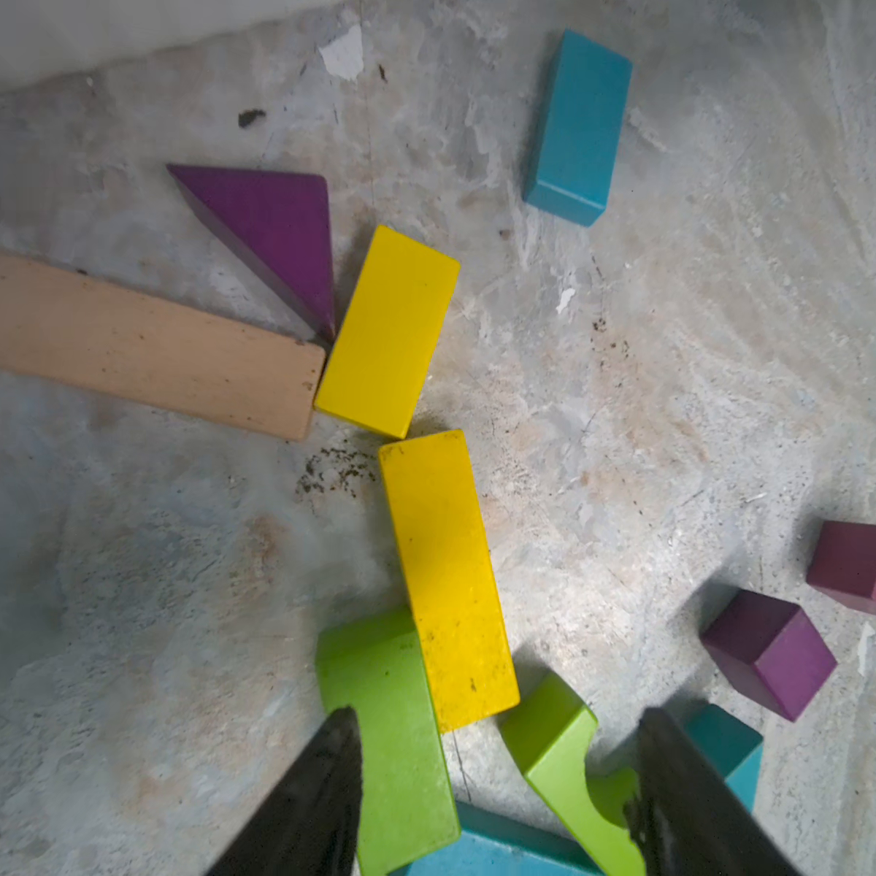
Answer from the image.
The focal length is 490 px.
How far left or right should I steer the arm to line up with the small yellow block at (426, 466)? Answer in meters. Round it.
Left: 0.02 meters
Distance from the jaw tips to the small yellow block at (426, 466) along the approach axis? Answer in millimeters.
Approx. 79 millimeters
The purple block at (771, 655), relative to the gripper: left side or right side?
Right
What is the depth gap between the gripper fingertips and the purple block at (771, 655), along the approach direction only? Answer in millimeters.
Approx. 65 millimeters
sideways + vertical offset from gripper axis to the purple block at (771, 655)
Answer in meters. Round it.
Right: 0.10 meters and down: 0.06 meters
